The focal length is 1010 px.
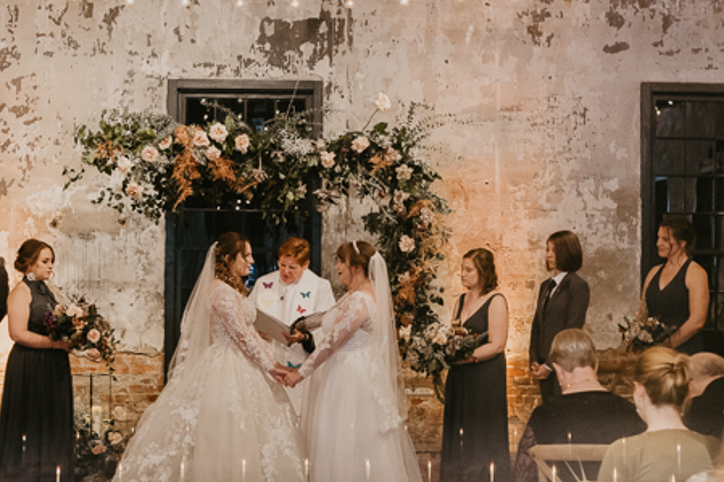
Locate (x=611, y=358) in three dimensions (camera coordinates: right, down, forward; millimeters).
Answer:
(1976, 933, 8222)

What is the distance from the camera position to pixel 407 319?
23.5ft

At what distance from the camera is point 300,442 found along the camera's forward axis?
5.65m

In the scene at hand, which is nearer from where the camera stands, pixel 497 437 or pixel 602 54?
pixel 497 437

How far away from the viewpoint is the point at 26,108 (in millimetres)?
7716

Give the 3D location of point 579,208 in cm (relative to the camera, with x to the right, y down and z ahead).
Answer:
(172, -26, 817)

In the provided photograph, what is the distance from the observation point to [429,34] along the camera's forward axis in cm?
808

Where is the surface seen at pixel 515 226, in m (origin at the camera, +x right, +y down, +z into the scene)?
(1.20, -0.12, 8.11)

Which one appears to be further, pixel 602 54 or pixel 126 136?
pixel 602 54

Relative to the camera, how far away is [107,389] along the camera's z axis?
7771mm

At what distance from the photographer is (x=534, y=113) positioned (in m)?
8.16

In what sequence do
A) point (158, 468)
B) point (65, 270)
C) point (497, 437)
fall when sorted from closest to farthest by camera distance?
point (158, 468)
point (497, 437)
point (65, 270)

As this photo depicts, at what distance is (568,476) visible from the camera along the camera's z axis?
4.63 metres

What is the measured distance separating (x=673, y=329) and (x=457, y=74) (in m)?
2.58

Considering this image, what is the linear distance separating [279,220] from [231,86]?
1444 mm

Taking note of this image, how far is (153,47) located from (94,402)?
2804mm

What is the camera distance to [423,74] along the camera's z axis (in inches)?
318

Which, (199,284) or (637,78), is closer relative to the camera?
(199,284)

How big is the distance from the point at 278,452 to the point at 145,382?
2.66 metres

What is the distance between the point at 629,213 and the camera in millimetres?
8221

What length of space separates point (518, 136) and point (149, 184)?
300 centimetres

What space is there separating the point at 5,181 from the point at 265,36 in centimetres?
232

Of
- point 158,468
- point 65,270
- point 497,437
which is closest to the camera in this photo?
point 158,468
